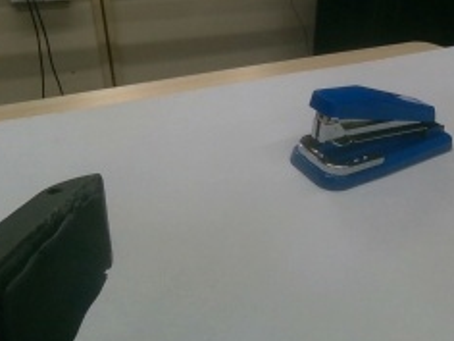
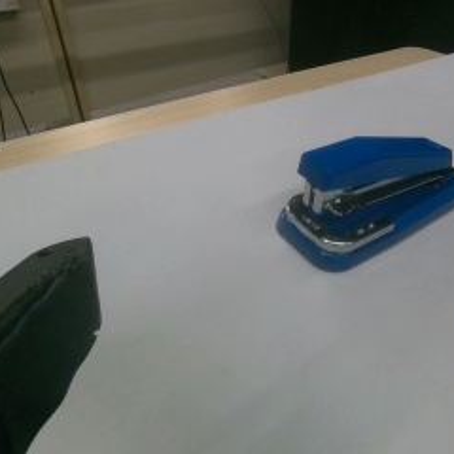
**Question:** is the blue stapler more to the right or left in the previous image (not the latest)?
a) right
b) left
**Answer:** a)

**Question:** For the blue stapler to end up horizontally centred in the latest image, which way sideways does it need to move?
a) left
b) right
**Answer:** a)

